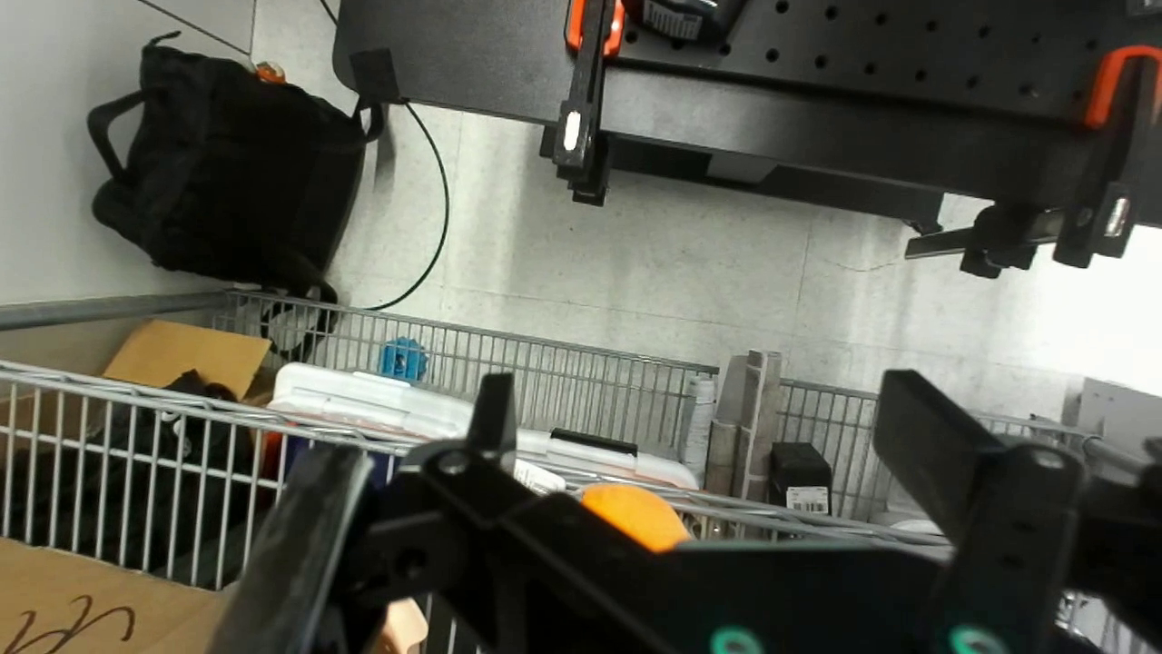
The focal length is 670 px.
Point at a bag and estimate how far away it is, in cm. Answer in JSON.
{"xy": [228, 196], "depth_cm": 87.7}
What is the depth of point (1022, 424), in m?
1.035
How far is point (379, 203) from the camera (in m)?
1.217
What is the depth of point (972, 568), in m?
0.081
